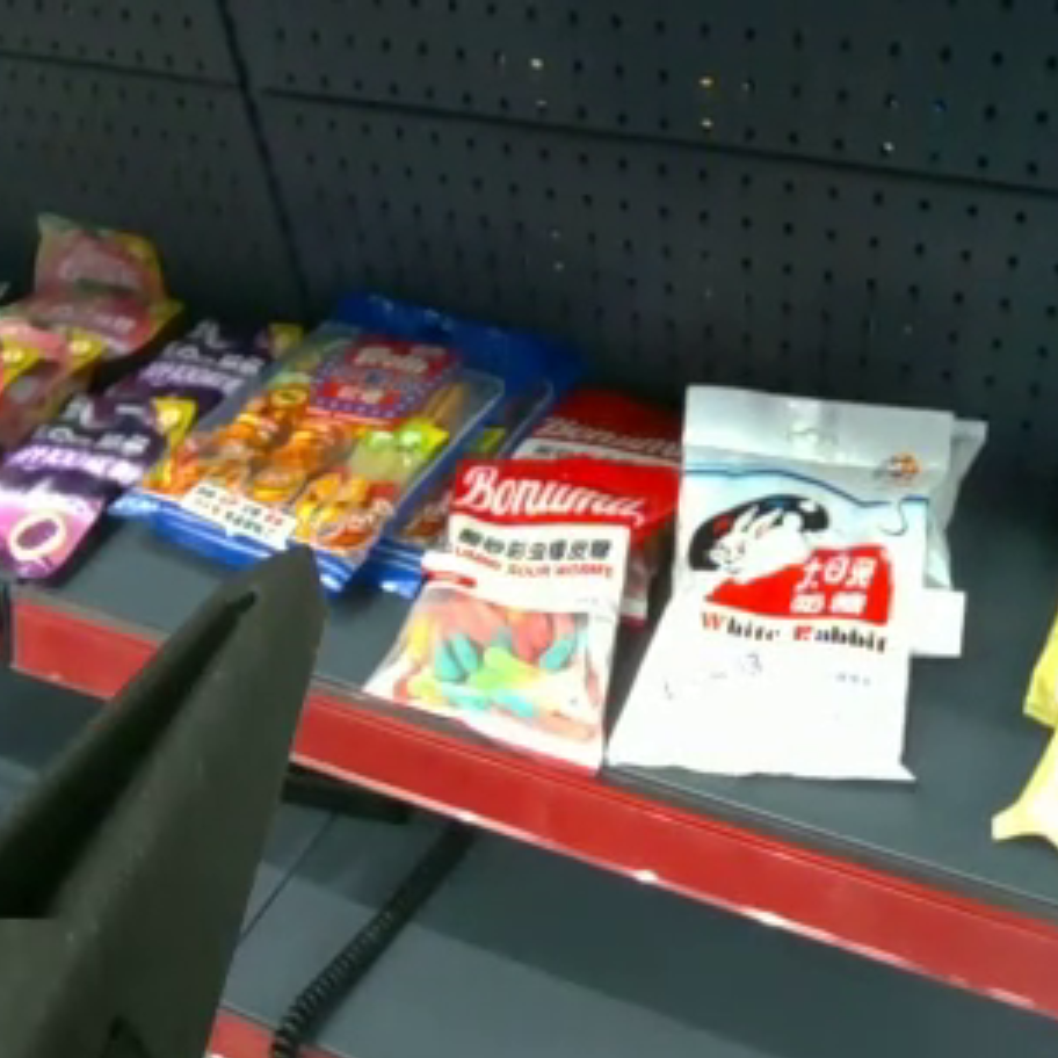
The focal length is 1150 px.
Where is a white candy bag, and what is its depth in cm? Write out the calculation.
Pixel: (756, 680)
Edge pixels: (677, 575), (915, 604)
Apparent size = √((915 − 677)² + (604 − 575)²) = 240 px
Real size ≈ 11.6 cm
Distance = focal length × real size ÷ apparent size = 1150 × 11.6 ÷ 240 = 55.6 cm
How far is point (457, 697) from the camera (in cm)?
55.7
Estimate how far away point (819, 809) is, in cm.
51.0
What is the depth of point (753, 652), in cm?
54.2
